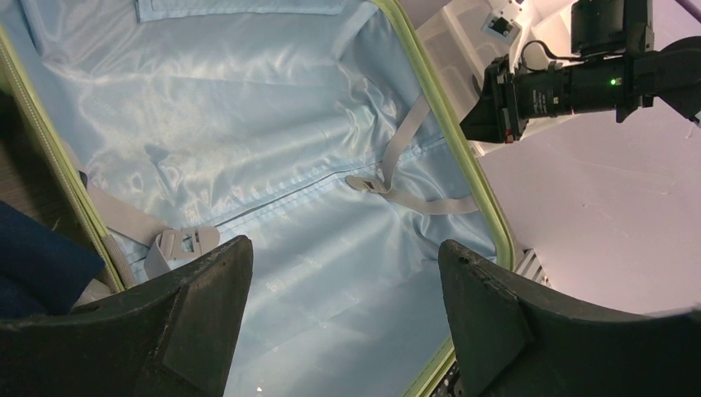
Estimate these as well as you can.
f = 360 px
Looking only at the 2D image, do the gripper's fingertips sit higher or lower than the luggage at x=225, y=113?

Lower.

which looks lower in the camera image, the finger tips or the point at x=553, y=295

The point at x=553, y=295.

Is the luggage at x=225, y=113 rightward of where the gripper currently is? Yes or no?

No.

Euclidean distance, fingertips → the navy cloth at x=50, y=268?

Around 6.0 inches.

